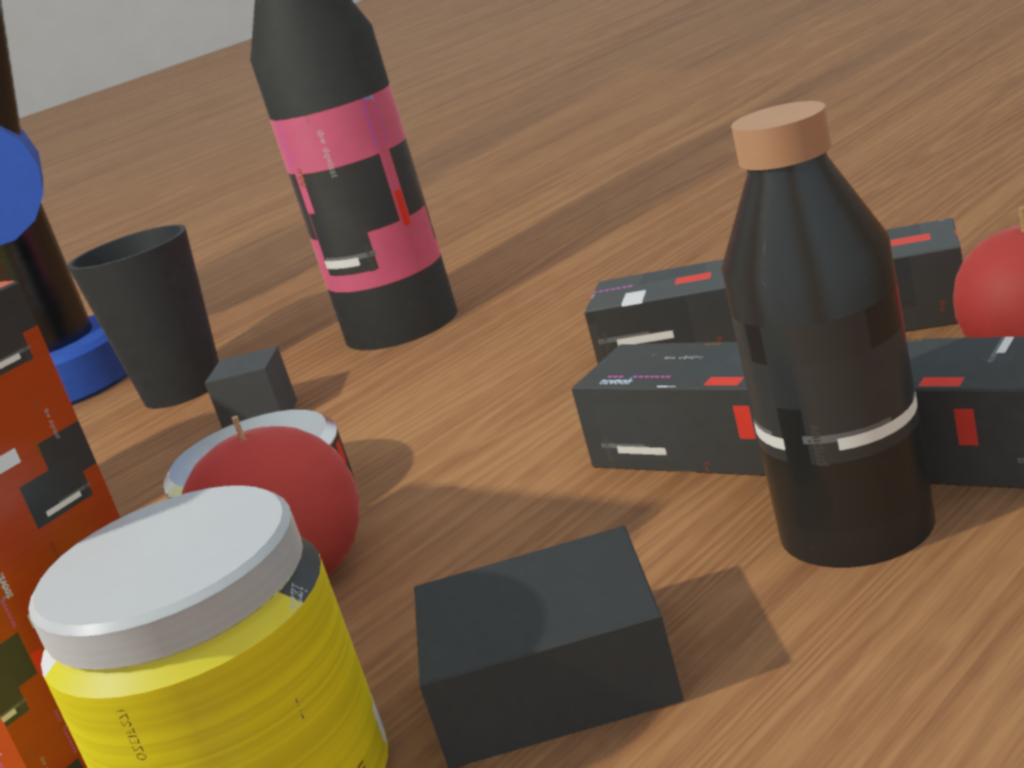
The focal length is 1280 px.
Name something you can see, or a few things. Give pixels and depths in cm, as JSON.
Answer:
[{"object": "cup", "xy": [151, 312], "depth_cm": 77.7}, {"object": "bottle", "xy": [823, 349], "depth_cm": 41.1}]

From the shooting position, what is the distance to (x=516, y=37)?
6.879 ft

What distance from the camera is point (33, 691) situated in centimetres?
41.4

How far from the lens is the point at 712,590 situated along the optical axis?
17.82 inches

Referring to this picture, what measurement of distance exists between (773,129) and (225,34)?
3.623m

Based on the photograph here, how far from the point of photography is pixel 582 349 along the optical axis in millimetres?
705

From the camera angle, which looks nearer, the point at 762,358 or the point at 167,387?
the point at 762,358

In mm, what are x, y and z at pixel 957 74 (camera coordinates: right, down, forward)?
(368, -256, 1057)

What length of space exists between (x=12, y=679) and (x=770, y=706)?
0.238m

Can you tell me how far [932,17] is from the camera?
4.298 ft

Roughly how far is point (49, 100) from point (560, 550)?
3341 millimetres

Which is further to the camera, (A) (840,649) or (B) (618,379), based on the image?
(B) (618,379)

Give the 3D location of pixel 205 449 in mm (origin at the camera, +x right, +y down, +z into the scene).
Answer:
(-148, 32, 617)

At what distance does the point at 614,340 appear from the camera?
64.7 centimetres

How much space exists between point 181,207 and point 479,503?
3.288 feet

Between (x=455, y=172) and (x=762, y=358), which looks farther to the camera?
(x=455, y=172)

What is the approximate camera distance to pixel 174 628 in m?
0.342

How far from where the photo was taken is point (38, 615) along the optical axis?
358 mm
